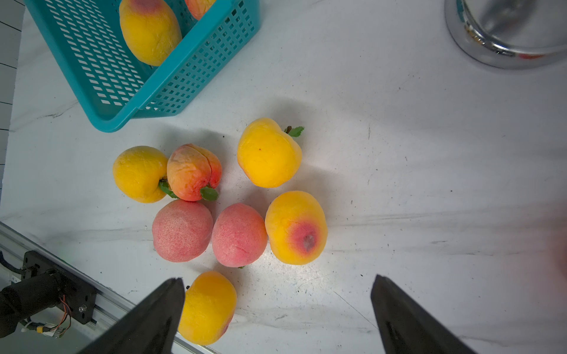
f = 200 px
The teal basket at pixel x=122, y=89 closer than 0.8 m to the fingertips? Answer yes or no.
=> yes
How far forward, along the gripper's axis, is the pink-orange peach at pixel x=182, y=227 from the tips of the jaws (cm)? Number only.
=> 13.3
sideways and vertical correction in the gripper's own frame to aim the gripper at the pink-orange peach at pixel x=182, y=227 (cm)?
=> 12.0 to the left, 7.7 down
